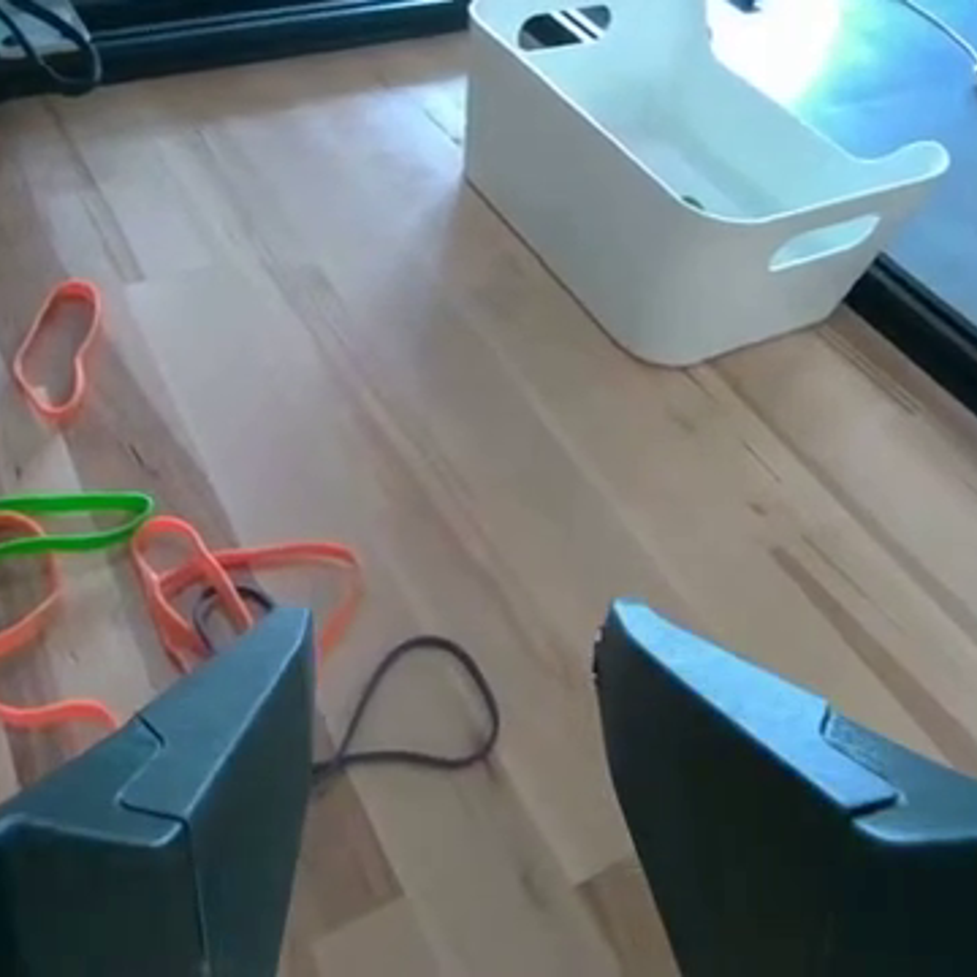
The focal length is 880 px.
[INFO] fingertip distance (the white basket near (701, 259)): 270 millimetres
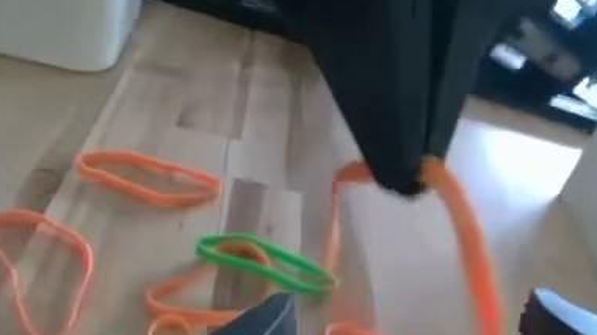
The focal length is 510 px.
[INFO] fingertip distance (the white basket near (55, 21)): 318 millimetres
